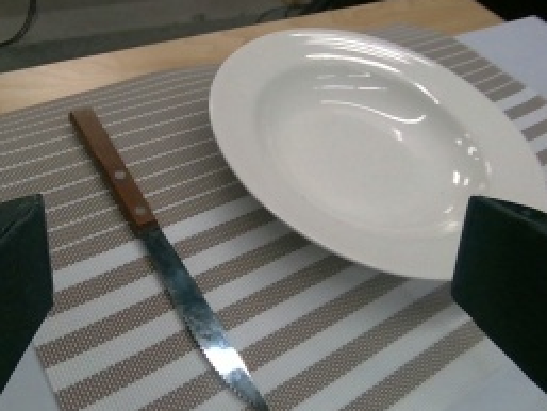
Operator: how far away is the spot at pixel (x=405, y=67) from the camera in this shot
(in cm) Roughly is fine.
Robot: Roughly 36 centimetres from the viewpoint.
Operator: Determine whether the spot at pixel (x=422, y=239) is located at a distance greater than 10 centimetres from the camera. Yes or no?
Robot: yes
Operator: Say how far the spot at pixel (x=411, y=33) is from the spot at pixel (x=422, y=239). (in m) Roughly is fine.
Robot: I'd say 0.30 metres.
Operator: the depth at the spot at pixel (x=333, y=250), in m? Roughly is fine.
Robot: Depth: 0.23 metres.
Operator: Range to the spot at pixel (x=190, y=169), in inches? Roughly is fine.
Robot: About 11 inches from the camera.
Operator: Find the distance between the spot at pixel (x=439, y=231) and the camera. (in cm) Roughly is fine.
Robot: The depth is 28 centimetres.
